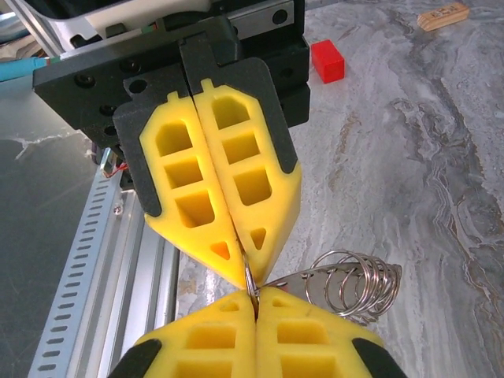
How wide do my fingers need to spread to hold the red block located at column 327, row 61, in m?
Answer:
My estimate is 0.039 m.
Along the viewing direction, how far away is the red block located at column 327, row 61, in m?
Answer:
The depth is 0.416 m.
